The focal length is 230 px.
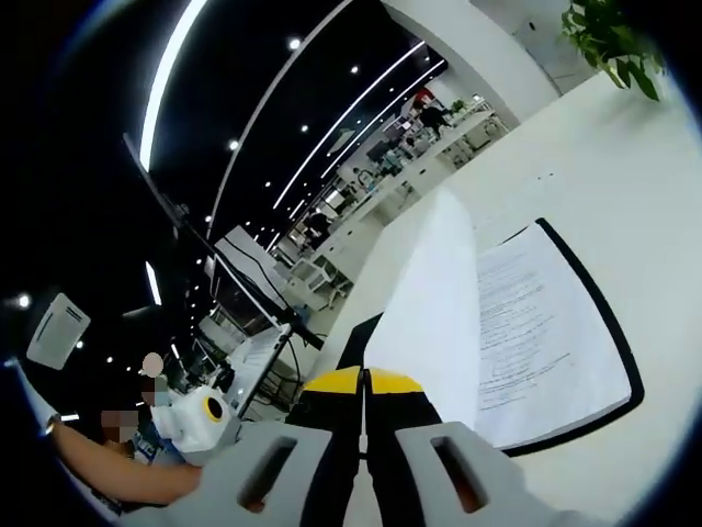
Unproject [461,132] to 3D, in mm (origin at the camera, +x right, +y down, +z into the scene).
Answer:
(1058, -1427, 1957)

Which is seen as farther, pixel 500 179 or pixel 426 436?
pixel 500 179

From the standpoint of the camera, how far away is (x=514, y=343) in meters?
0.20

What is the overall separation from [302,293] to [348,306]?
2.94 meters

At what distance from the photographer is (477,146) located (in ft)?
12.07

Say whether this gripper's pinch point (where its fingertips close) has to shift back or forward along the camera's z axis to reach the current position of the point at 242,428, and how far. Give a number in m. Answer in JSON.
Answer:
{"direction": "forward", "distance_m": 0.067}

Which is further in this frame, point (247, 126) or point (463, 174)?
point (247, 126)

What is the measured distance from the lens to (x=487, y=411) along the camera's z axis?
16.3cm

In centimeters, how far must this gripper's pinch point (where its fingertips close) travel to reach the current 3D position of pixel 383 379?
3.3

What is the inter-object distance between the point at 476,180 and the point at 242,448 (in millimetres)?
793

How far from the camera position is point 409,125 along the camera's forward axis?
4213mm

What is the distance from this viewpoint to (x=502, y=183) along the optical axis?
481 mm

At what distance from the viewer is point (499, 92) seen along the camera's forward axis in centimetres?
156.7

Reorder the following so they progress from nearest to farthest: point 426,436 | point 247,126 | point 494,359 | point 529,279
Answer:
point 426,436 → point 494,359 → point 529,279 → point 247,126

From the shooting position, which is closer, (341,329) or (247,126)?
(341,329)

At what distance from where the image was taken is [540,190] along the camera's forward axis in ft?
1.09

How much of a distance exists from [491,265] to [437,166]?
6.768ft

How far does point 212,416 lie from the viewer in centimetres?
15.6

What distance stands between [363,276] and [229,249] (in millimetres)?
4211

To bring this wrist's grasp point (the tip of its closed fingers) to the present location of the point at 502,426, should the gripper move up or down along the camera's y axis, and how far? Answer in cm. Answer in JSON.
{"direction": "down", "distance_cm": 7.5}

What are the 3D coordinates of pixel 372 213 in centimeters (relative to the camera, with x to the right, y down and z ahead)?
(16.0, -72.0, 297.3)

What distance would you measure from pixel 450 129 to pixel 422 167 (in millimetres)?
1055

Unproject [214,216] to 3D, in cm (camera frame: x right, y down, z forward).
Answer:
(-251.3, -89.2, 335.7)

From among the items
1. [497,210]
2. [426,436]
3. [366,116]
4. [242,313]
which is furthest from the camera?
[366,116]

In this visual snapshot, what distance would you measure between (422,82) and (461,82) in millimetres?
1077

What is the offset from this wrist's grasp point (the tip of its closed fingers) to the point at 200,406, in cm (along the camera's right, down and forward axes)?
(-15.4, 6.8, 2.4)

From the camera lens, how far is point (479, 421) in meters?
0.16
